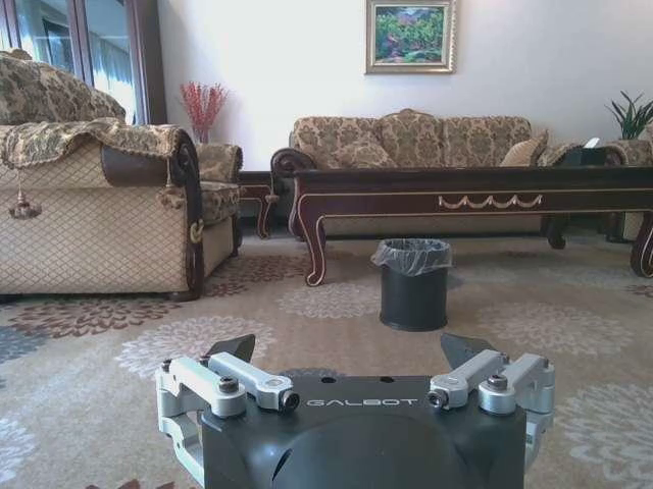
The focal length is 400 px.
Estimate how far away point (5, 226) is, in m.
1.452
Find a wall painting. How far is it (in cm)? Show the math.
Position in the image: (410, 38)
Endpoints: (366, 37), (455, 37)
Size in pixels = 455 - 366 = 89 px
Actual size ≈ 78.2 cm
Distance from the camera = focal length · actual size / size in pixels = 400 · 78.2 / 89 = 351.5 cm
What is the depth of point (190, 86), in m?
3.306
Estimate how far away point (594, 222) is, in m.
3.260
